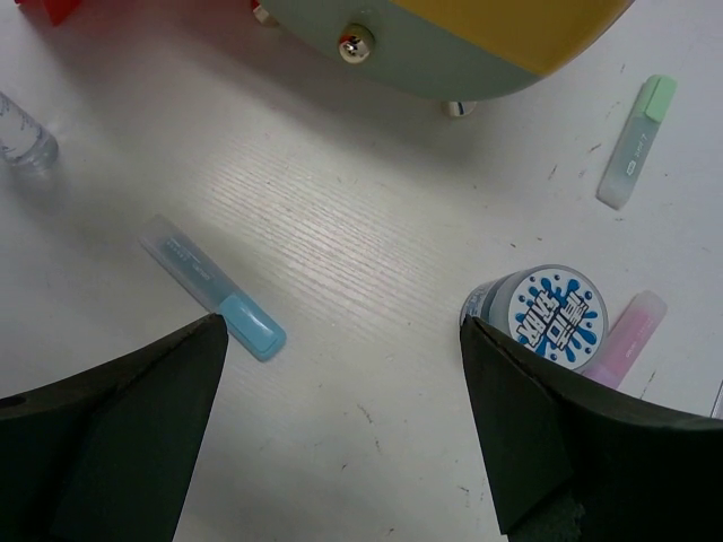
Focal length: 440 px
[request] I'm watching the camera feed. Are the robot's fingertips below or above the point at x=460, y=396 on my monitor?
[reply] above
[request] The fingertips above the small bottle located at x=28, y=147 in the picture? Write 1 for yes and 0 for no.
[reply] 0
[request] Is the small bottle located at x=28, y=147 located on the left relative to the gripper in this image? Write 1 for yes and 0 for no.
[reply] 1
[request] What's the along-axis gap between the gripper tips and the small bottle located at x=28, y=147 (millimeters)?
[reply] 153mm
